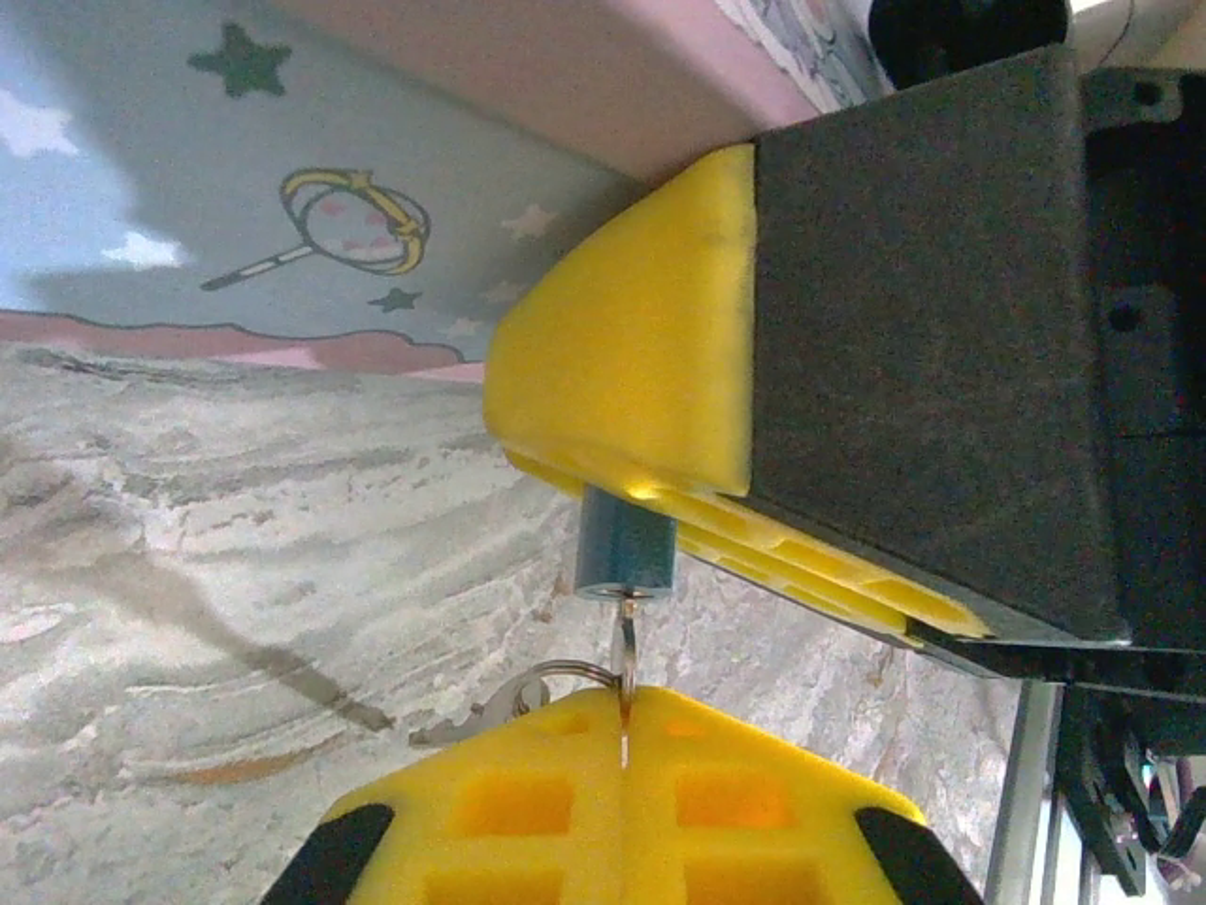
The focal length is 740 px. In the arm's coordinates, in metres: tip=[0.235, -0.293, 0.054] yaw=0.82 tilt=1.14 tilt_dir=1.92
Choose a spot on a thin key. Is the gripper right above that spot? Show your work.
Thin key: pixel (524, 692)
Going straight down, the gripper lands at: (622, 732)
Error right in the picture ~ 0.015 m, ignoring height (the point only appears left of the landing spot because of the viewpoint)
Error up in the picture ~ 0.012 m
Picture right, in the arm's axes = (cos(yaw), sin(yaw)) = (cos(0.82), sin(0.82)) = (0.682, 0.731)
Picture up, in the arm's axes = (-sin(yaw), cos(yaw)) = (-0.731, 0.682)
Move = error right * picture right + error up * picture up = 0.015 * (0.682, 0.731) + 0.012 * (-0.731, 0.682) = (0.001, 0.019) m
Goal = tip + move = (0.235, -0.293) + (0.001, 0.019) = (0.236, -0.274) m
Distance to move = sqrt(0.001**2 + 0.019**2) = 0.019 m
Lined up (within 0.02 m)? 0.019 < 0.02, so yes
